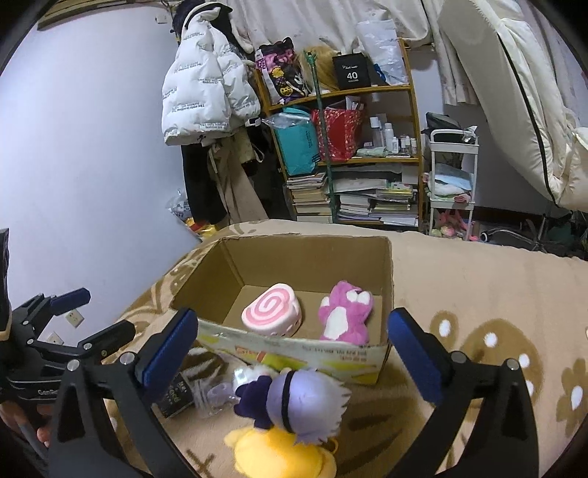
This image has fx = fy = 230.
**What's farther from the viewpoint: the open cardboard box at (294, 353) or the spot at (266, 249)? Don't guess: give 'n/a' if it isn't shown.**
spot at (266, 249)

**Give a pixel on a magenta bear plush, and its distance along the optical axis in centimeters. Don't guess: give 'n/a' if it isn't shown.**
(346, 313), 25.6 centimeters

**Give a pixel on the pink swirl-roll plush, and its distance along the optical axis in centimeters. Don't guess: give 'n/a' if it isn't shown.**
(272, 313), 27.4 centimeters

